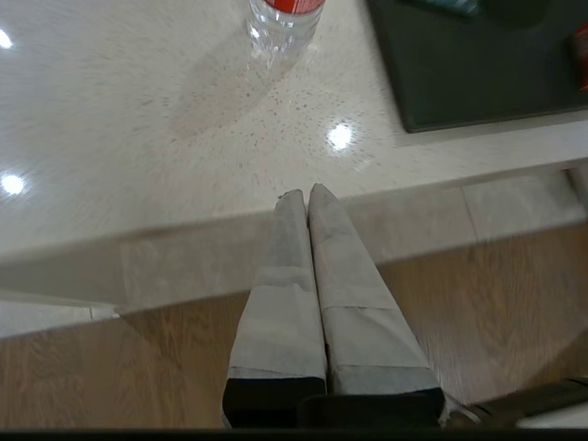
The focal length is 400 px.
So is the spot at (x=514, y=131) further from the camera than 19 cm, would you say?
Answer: Yes
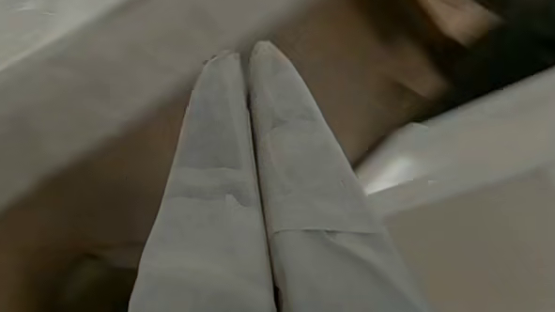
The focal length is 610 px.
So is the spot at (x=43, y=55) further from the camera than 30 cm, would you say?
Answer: Yes
